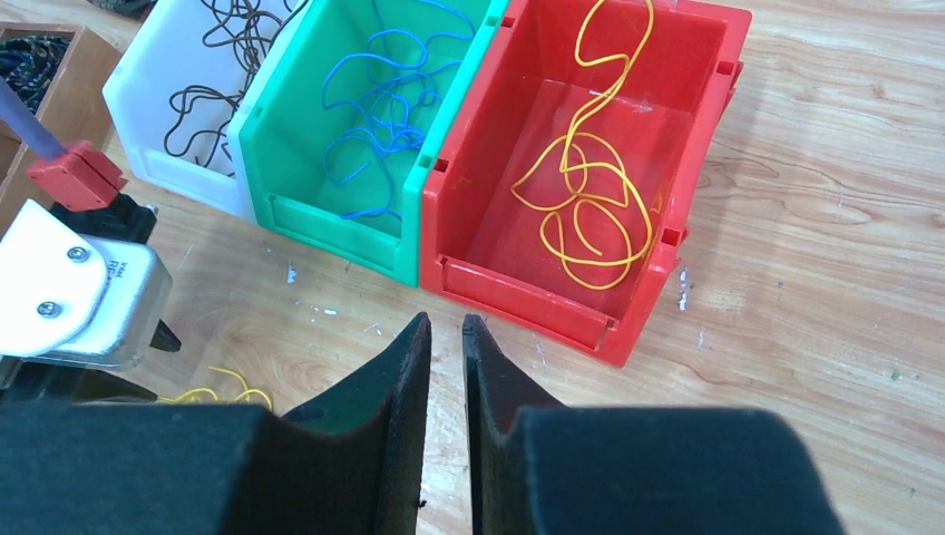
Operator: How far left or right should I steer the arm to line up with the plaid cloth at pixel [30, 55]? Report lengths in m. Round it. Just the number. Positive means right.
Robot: -0.33
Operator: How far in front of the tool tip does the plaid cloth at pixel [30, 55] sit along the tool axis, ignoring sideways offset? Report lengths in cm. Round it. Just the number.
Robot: 28
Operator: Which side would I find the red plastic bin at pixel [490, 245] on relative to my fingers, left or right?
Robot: right
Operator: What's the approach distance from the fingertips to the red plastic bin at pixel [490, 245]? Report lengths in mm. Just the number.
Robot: 123
